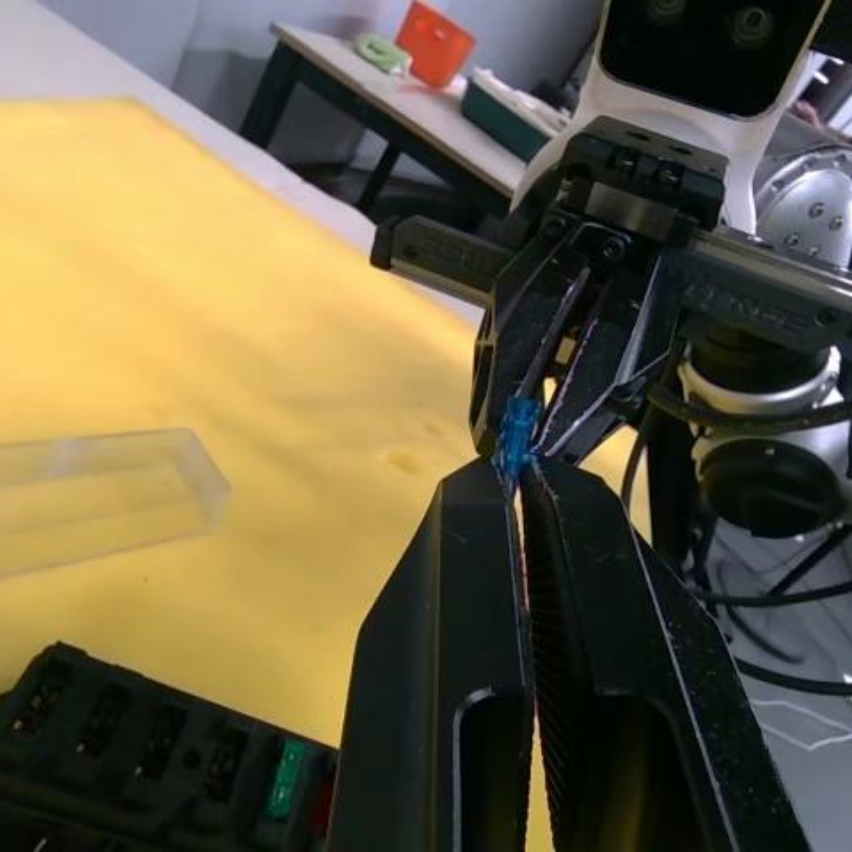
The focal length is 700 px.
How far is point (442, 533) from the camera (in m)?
0.073
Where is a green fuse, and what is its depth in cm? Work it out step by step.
Position in the image: (277, 808)
Edge pixels: (275, 819), (294, 741)
Size in pixels = sqrt((294 - 275)^2 + (819 - 741)^2) = 80 px
Physical size: about 2.0 cm
Depth = focal length * physical size / size in pixels = 700 * 2.0 / 80 = 17.5 cm
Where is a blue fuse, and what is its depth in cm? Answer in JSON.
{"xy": [513, 442], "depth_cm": 10.3}
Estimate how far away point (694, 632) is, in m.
0.064
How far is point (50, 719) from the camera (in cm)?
16.4
